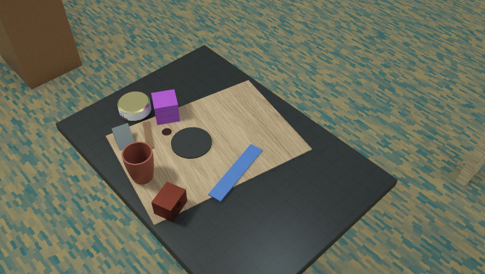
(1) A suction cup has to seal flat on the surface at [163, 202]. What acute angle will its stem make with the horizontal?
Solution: 90°.
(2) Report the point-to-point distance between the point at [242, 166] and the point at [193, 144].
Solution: 0.140 m.
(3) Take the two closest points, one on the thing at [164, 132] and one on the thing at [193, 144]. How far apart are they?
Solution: 0.012 m.
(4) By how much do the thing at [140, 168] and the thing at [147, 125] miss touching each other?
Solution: 0.056 m.
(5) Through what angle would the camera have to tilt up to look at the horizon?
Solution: 48°.
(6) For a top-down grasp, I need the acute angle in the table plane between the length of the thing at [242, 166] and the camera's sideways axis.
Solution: 57°.
